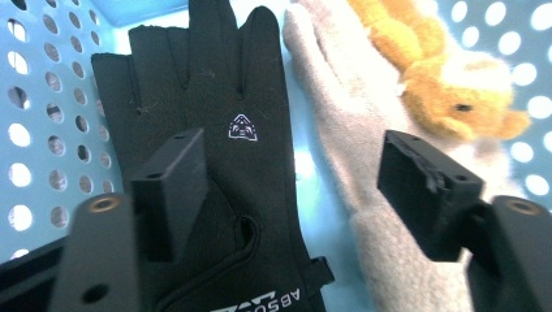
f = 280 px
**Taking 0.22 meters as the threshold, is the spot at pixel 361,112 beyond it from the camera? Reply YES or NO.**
NO.

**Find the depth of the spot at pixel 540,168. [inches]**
Depth: 4.6 inches.

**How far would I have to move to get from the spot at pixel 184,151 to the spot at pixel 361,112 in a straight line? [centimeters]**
Straight line: 8.0 centimeters.

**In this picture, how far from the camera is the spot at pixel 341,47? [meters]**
The spot at pixel 341,47 sits about 0.140 meters away.

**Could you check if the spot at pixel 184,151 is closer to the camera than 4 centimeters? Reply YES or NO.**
NO.

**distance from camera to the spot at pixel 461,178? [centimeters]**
6.8 centimeters.

